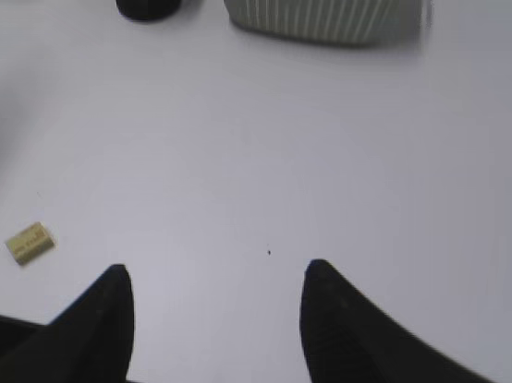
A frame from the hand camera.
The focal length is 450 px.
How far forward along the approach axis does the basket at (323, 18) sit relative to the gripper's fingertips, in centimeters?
37.2 centimeters from the fingertips.
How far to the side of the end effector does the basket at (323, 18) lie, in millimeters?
About 107 millimeters right.
